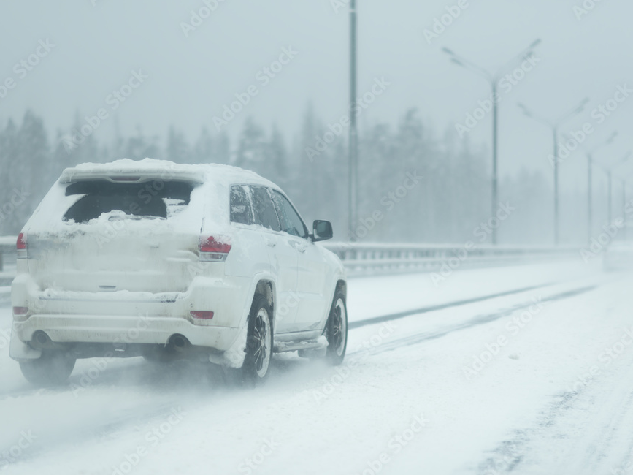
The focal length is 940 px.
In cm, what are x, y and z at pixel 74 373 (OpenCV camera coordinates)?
(-212, 118, 823)

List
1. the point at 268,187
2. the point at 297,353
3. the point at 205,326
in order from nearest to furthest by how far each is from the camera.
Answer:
the point at 205,326 → the point at 268,187 → the point at 297,353

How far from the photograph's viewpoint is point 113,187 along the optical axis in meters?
7.18

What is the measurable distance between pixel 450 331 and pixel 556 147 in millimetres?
47096

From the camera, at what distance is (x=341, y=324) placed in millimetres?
9697

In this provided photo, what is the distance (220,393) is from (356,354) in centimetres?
310

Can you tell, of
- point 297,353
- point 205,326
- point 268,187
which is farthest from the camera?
point 297,353

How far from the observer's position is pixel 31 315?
6.89 meters

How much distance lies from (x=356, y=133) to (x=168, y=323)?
806 inches

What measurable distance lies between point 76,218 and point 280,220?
2.01 meters

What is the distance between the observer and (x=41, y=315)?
684 centimetres

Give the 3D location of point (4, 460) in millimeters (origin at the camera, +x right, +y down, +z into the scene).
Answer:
(-1631, 1167, 4916)

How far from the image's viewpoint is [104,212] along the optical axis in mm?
7047

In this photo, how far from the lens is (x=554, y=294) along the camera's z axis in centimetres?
2099

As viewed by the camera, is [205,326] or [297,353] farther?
[297,353]

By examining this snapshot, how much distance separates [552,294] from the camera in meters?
21.0

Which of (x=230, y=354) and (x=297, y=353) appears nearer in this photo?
(x=230, y=354)

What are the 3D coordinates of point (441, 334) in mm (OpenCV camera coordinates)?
(1590, 1232, 12077)

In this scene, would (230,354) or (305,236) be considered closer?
(230,354)

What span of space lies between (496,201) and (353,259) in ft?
51.4

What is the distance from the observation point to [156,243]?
680cm

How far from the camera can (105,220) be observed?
6.94m

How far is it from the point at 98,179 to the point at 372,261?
2189 cm
